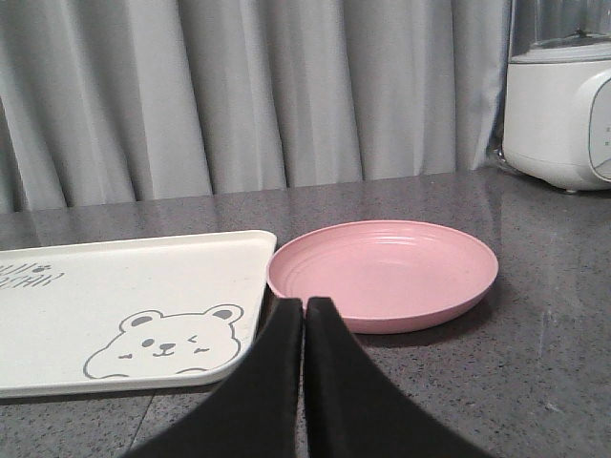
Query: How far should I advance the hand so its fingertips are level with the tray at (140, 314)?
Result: 25.8 cm
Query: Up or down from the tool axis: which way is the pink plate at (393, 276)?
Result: Down
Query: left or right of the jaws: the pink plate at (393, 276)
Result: Right
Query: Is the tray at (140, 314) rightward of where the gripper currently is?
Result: No
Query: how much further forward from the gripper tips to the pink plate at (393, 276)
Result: 28.3 cm
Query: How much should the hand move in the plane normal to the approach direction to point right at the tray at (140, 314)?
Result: Left 14.2 cm and down 16.1 cm
